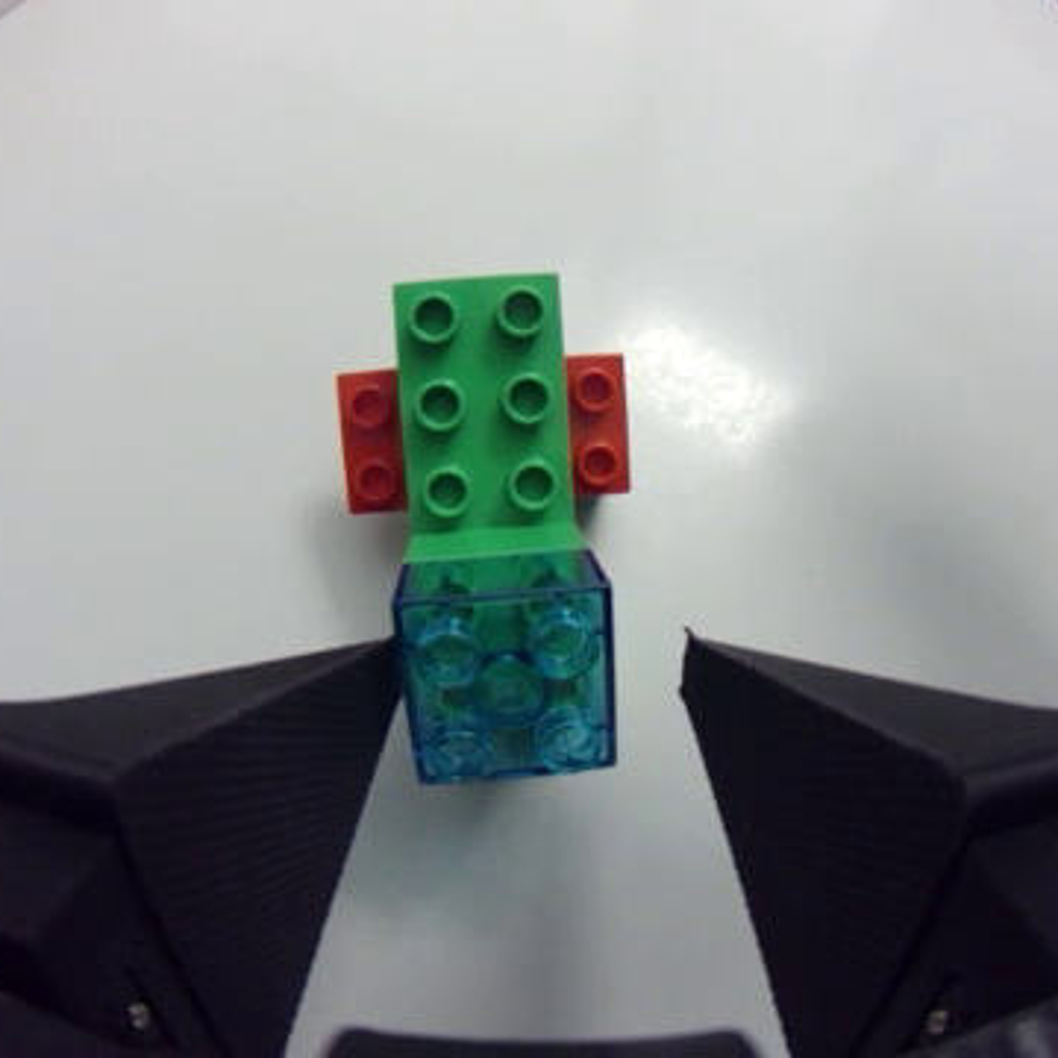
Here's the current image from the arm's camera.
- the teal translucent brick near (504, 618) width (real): 1.2 in
